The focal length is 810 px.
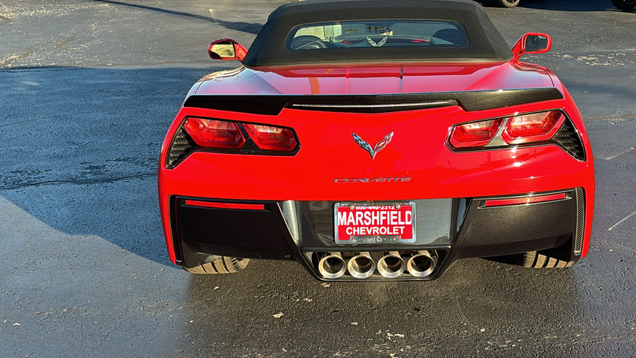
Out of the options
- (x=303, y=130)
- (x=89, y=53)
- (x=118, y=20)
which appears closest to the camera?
(x=303, y=130)

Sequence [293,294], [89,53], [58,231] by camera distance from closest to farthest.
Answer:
[293,294], [58,231], [89,53]

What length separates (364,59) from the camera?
3879 mm

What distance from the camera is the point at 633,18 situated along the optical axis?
13.6m

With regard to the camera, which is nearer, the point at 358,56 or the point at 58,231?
the point at 358,56

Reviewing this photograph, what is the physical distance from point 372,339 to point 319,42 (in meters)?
1.76

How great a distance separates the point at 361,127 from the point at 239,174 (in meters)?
0.54

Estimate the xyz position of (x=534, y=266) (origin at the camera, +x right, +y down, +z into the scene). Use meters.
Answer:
(1.05, 0.43, 3.91)

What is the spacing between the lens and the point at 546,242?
133 inches

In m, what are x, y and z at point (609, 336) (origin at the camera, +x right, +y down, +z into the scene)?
(1.19, 0.64, 3.26)

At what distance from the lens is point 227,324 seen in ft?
11.7

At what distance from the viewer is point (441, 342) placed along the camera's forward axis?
3.29 meters

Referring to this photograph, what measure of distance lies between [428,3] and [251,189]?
1.89 metres

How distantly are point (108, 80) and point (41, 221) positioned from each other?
495 centimetres

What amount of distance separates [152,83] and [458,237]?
6.76 metres

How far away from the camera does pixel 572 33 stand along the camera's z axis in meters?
12.2

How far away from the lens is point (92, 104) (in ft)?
27.5

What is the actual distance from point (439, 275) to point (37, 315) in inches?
71.1

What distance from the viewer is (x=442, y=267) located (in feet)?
10.8

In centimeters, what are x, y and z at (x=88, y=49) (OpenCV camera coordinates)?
(-344, -196, 1241)

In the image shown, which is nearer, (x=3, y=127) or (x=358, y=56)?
(x=358, y=56)

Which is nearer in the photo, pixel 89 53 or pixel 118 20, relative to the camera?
pixel 89 53

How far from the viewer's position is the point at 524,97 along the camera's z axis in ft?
10.7
